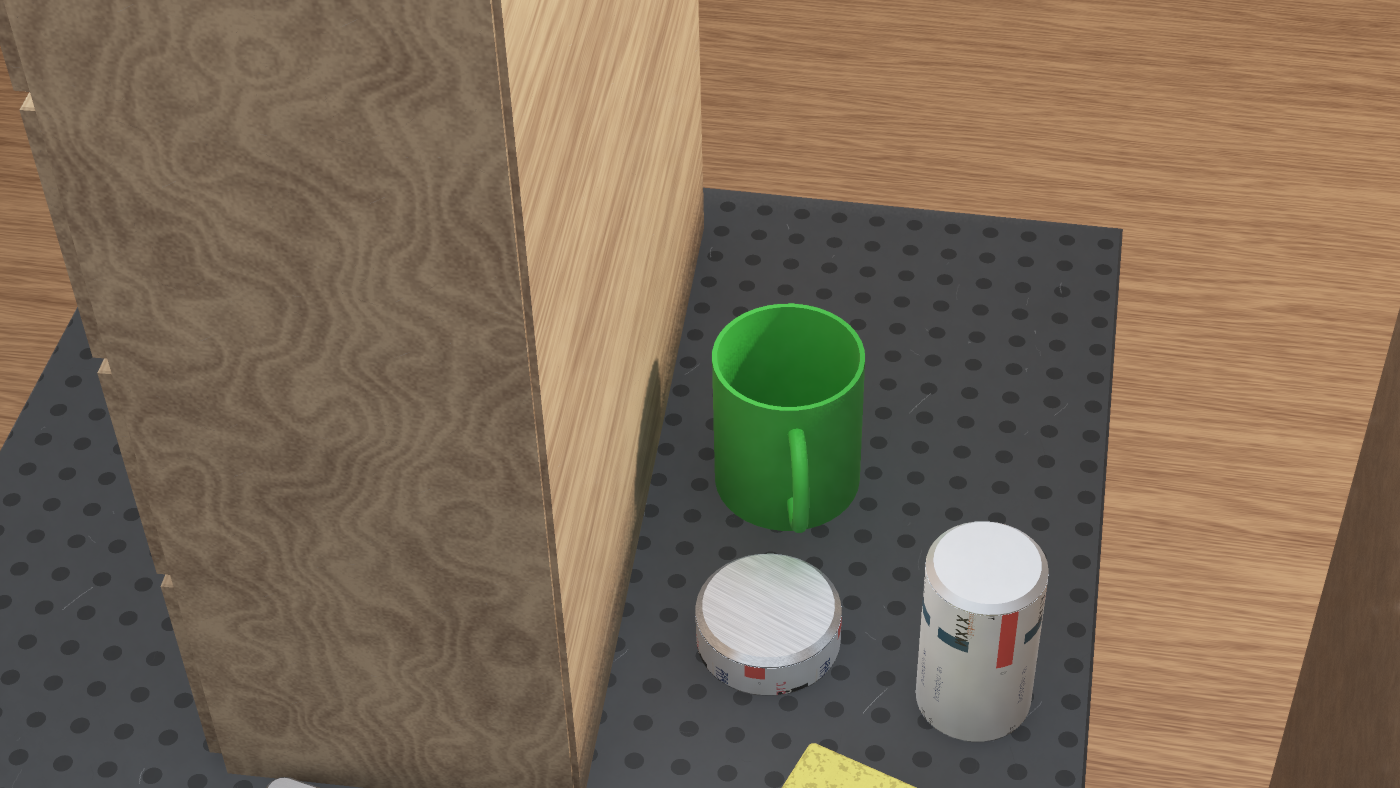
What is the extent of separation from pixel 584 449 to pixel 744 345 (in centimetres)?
25.7

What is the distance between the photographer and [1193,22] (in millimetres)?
2921

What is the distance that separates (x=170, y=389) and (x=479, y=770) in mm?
308

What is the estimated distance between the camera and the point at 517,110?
0.92 m

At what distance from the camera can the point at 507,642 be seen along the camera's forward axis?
1156 millimetres

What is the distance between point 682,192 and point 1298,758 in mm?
776

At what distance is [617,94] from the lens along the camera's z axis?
1.17m

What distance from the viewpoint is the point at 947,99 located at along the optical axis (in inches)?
110.98

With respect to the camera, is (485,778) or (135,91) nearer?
(135,91)

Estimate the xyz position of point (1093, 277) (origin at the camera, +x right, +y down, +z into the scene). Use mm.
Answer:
(271, -80, 1555)

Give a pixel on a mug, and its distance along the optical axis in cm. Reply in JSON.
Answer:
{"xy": [788, 445], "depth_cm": 134.3}

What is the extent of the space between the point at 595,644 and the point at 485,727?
0.269 feet

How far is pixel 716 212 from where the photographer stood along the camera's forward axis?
1611 mm

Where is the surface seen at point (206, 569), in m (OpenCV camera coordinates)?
(-0.251, 0.089, 1.148)

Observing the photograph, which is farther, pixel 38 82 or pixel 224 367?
pixel 224 367

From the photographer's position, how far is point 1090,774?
210.5cm

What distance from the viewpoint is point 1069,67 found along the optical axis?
112.58 inches
